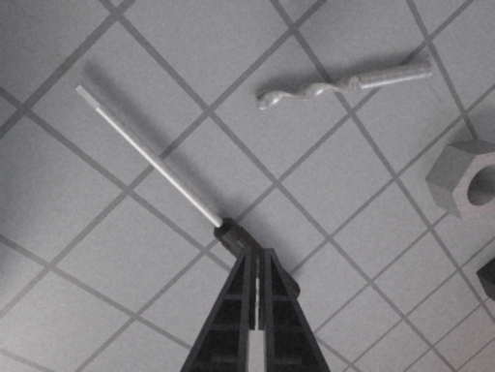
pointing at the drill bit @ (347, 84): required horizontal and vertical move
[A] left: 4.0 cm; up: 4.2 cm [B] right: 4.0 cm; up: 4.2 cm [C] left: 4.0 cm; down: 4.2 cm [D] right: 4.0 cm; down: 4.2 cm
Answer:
B
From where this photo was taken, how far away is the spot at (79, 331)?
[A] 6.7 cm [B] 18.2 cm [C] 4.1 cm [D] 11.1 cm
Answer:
B
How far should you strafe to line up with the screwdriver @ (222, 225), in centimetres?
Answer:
left: 1.7 cm
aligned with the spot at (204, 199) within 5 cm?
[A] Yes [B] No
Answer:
A
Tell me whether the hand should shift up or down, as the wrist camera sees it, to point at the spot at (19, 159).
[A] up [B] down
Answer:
A
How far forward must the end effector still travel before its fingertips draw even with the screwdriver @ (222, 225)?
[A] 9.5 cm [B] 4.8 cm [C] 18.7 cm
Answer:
B
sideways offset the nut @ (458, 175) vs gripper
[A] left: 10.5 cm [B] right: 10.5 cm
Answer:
B
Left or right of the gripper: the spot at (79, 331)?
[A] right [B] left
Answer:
B
